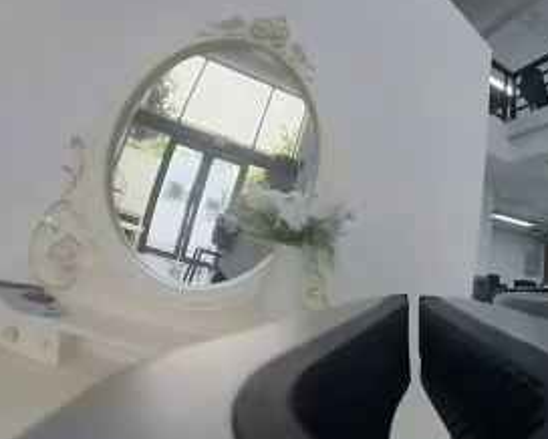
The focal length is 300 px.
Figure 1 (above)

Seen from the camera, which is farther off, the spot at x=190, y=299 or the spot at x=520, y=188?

That's the spot at x=520, y=188.

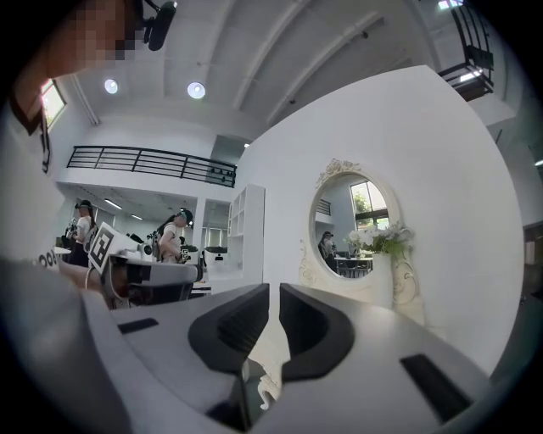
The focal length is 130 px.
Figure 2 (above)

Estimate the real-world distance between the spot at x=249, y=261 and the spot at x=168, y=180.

Somewhere around 346.8 centimeters.

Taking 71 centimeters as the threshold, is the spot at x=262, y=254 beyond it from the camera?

Yes.

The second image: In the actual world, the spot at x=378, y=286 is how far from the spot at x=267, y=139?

Just about 223.1 centimeters.

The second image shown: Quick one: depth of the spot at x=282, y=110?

The spot at x=282, y=110 sits about 422.7 centimeters away.

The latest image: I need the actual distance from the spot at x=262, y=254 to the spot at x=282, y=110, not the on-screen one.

approx 557.8 centimeters

